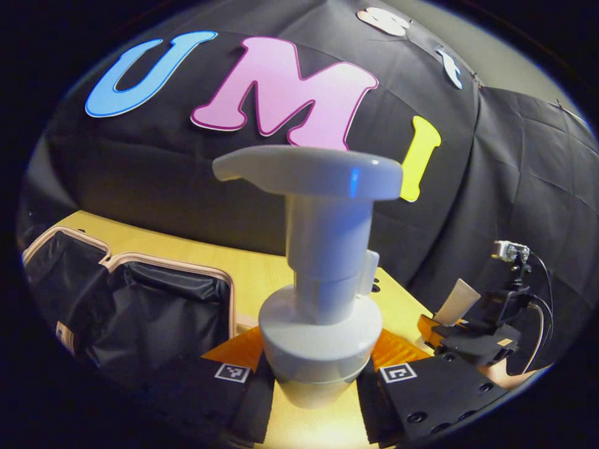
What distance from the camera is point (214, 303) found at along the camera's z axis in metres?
0.305

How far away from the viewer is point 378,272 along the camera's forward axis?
2.102ft

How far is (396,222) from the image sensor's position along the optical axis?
0.590 metres

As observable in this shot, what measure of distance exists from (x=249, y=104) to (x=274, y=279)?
443 mm

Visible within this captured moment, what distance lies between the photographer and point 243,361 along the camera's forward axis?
0.074 metres

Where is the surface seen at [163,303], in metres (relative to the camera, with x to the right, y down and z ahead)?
(-0.237, 0.148, 0.261)

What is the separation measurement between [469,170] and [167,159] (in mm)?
1027

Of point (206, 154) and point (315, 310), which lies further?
point (206, 154)

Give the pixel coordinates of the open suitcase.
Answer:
[130, 299]

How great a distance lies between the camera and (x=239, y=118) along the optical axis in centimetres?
34.2

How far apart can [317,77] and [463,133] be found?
25.27 inches

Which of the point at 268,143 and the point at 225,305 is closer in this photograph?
the point at 225,305

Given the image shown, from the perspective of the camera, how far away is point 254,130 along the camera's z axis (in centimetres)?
36.8

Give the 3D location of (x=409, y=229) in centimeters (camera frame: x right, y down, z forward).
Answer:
(37.6, 1.9, 62.2)

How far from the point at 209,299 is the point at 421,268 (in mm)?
781

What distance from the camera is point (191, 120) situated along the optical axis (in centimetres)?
31.4

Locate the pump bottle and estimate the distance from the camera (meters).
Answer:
(318,274), 0.056 meters

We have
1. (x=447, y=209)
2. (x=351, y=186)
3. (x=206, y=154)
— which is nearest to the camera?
(x=351, y=186)

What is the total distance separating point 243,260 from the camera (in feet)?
1.645
